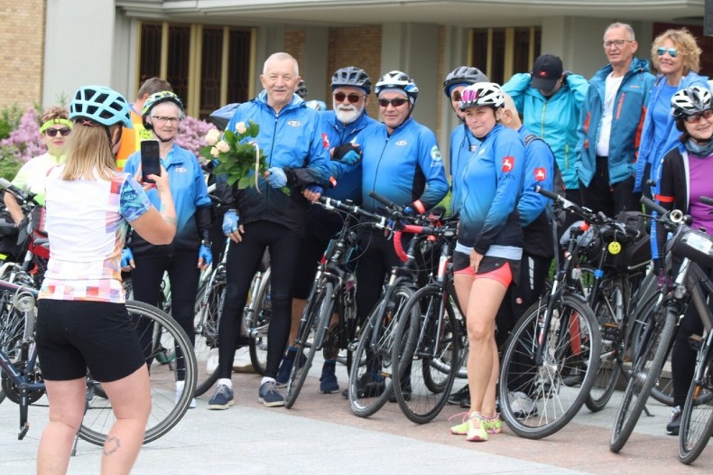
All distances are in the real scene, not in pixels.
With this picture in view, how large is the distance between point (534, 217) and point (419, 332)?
1012 mm

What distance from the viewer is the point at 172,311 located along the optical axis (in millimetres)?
8766

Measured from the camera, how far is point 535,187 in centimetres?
831

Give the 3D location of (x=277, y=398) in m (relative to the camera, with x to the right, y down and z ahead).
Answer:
(-0.52, 1.06, 8.93)

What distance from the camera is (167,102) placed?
873cm

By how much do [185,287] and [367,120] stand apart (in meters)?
1.88

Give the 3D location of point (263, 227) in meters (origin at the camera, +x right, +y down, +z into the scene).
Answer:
(-0.61, -0.07, 8.98)

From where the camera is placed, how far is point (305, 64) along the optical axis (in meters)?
29.3

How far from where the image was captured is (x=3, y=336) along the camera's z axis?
7948 millimetres

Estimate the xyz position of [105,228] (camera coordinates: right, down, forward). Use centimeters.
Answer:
(-100, -3, 544)

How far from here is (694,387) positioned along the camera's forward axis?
24.4 feet

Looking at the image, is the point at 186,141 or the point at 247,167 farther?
the point at 186,141

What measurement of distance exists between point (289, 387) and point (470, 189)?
186 centimetres

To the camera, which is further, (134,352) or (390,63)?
(390,63)

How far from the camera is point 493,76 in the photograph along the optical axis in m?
25.8

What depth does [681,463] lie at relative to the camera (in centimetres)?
740

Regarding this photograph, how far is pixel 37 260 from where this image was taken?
8652mm

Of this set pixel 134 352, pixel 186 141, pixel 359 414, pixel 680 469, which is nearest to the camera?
pixel 134 352

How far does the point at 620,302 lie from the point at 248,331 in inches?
103

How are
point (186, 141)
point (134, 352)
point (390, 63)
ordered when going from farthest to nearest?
point (390, 63)
point (186, 141)
point (134, 352)

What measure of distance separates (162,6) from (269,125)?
62.9 feet

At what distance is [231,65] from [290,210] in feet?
67.8
